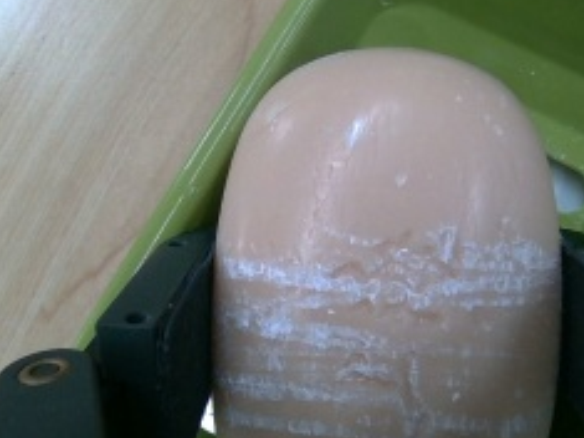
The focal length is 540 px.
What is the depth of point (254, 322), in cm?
7.5
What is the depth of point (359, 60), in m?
0.082
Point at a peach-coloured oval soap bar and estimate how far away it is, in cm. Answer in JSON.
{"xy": [388, 240], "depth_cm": 7.1}
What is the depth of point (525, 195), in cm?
7.6
